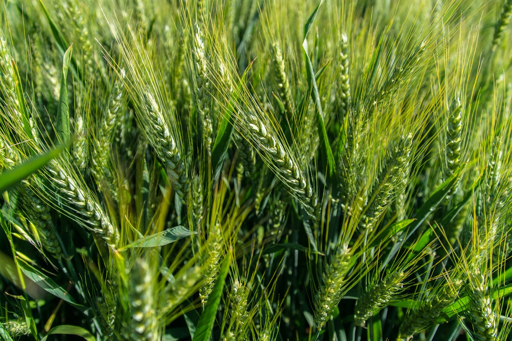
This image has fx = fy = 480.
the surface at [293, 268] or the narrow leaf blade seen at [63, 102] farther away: The surface at [293, 268].
